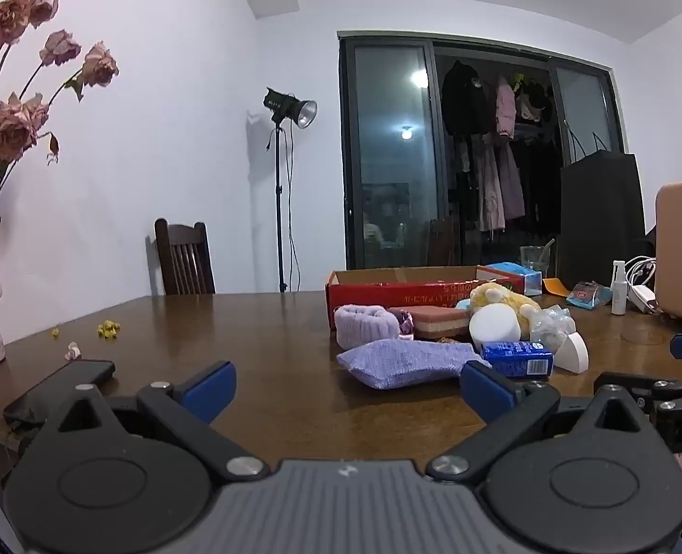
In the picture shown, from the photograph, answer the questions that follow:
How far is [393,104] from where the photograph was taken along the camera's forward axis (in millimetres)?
2148

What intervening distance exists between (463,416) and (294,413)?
13.8 centimetres

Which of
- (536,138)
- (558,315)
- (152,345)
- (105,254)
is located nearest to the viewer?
(558,315)

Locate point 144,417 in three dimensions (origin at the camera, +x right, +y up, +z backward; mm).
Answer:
(-55, -39, -82)

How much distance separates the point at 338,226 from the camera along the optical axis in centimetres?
211.7

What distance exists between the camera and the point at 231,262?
1.769 m

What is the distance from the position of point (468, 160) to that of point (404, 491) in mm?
3500

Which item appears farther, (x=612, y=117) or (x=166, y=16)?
(x=612, y=117)

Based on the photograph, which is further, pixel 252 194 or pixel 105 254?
pixel 252 194

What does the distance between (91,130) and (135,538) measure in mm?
936

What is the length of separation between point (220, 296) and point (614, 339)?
0.852 meters

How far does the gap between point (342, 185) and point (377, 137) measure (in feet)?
1.428

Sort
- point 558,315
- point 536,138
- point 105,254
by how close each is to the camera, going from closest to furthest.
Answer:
point 558,315
point 105,254
point 536,138

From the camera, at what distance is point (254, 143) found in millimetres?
2061

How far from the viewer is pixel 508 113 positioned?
2.427m

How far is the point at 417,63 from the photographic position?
209.1 cm

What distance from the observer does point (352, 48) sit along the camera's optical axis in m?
2.077

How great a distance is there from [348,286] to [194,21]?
1.408m

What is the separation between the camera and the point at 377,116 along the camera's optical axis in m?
2.162

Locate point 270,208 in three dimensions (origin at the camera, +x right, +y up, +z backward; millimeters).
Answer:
(-438, 419, -2117)

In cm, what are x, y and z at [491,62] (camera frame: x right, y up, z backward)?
(131.4, 188.9, -246.8)

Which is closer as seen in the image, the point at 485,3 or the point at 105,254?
the point at 105,254

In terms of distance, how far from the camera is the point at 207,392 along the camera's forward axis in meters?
0.113
